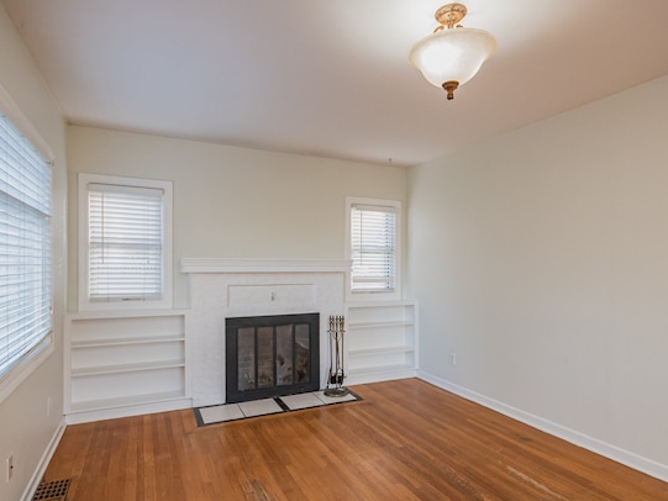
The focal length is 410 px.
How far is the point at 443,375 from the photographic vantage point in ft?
15.7

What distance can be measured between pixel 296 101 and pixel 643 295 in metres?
2.92

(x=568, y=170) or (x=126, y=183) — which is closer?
(x=568, y=170)

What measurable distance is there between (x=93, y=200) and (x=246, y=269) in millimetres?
1575

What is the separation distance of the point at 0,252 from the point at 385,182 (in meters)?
4.19

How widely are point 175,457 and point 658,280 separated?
3.66 m

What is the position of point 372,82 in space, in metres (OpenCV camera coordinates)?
(0.27, -1.17, 2.91)

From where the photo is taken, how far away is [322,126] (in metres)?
3.86

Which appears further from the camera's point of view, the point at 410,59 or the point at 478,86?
the point at 478,86

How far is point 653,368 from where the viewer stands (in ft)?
9.34

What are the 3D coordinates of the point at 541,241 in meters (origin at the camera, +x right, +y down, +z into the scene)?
(1.84, -0.08, 3.67)

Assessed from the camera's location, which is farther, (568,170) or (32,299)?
(568,170)

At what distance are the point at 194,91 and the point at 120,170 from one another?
1.46 meters

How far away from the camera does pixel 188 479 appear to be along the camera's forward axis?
8.99ft

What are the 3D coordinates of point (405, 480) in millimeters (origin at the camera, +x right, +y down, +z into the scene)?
(475, 1528, 2723)

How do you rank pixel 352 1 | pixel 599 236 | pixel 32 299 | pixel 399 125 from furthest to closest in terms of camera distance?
pixel 399 125 → pixel 599 236 → pixel 32 299 → pixel 352 1

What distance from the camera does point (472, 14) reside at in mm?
2115

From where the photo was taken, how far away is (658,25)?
7.25 ft

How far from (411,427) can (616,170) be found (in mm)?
2636

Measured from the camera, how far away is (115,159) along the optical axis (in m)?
4.02

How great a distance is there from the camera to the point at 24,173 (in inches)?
94.6

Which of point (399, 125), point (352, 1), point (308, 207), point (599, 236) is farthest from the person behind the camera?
point (308, 207)

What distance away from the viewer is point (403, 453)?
123 inches
